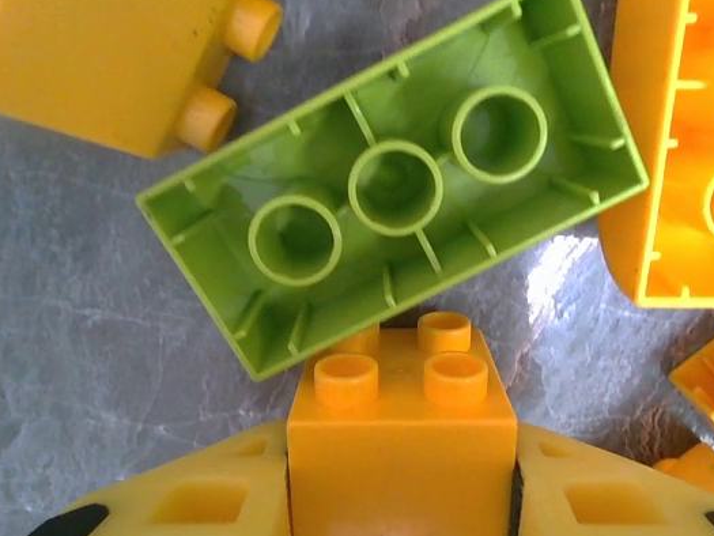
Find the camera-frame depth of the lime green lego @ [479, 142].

Depth: 8.7 cm.

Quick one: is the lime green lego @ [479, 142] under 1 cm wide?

nope

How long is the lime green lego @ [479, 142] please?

It's about 6.3 cm long.

